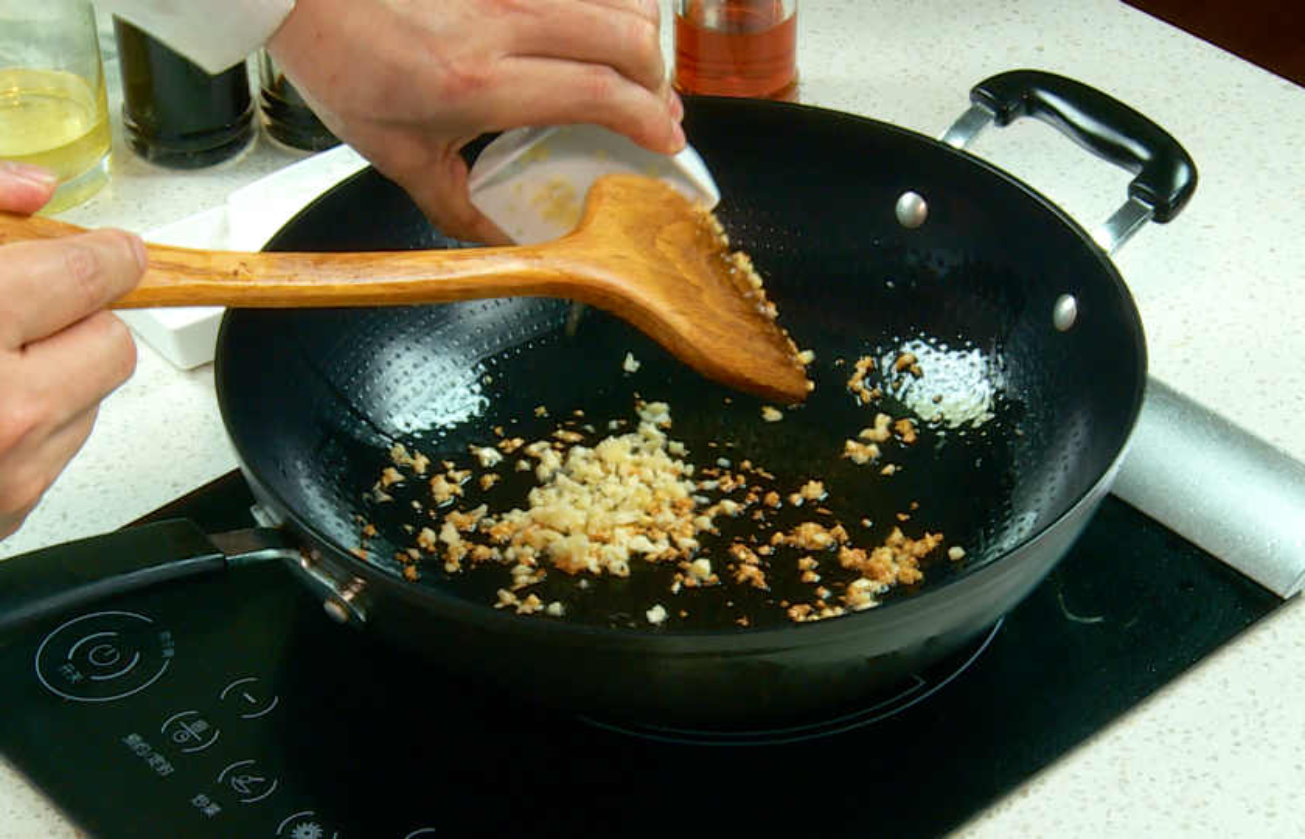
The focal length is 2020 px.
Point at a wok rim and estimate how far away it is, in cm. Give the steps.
Pixel: (751, 633)
Opposite edges: (292, 532), (1139, 415)
Size in pixels = sqrt((1139 - 292)^2 + (532 - 415)^2) = 855 px
Actual size ≈ 25.7 cm
Distance from the camera = focal length * actual size / size in pixels = 2020 * 25.7 / 855 = 60.7 cm
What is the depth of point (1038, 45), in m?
0.999
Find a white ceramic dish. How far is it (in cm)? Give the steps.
Pixel: (564, 176)
Opposite edges: (468, 185), (704, 163)
Size in pixels = sqrt((704 - 468)^2 + (185 - 163)^2) = 237 px
Actual size ≈ 9.1 cm
Distance from the camera = focal length * actual size / size in pixels = 2020 * 9.1 / 237 = 77.6 cm
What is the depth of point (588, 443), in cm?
78.5
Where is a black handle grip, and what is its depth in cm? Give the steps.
Pixel: (1099, 132)
Opposite edges: (993, 76), (1195, 187)
Size in pixels = sqrt((1195 - 993)^2 + (187 - 76)^2) = 230 px
Actual size ≈ 9.3 cm
Distance from the camera = focal length * actual size / size in pixels = 2020 * 9.3 / 230 = 81.7 cm
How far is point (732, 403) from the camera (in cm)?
80.4
